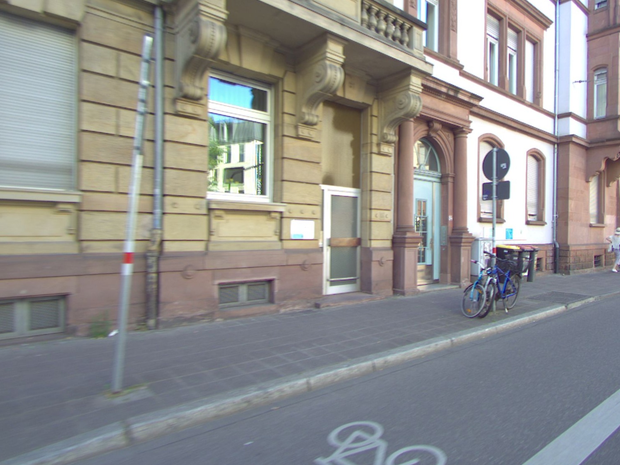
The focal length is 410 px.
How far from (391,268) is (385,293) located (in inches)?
20.9

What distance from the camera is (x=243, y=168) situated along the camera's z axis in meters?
8.63

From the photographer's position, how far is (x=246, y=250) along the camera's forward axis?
22.2 ft

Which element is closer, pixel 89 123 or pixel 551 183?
pixel 89 123

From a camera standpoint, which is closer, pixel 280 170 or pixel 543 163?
pixel 280 170

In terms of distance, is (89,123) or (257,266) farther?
(257,266)

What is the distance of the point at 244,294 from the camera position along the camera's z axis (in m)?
6.92

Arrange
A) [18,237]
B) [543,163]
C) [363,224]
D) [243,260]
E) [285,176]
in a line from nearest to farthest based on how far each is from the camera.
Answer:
[18,237] < [243,260] < [285,176] < [363,224] < [543,163]

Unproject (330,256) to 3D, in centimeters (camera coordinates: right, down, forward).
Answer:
(43, 48, 833)

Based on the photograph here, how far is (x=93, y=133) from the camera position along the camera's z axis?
18.5ft

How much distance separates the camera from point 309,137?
7627 mm

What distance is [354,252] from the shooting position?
28.8ft

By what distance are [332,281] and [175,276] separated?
3.30 m

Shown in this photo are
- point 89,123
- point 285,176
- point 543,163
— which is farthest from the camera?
point 543,163

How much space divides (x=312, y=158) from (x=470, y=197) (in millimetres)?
5607

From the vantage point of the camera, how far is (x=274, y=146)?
24.4 feet

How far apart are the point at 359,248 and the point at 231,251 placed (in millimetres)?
3147

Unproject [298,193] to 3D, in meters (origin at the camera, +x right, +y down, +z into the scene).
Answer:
(-0.20, -0.67, 7.44)

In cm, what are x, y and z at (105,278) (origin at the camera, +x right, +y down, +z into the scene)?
(-272, 59, 571)

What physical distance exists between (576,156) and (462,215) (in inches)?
284

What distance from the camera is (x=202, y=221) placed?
20.8ft

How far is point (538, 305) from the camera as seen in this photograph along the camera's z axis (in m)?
7.88

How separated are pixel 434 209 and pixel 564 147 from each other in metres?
7.43
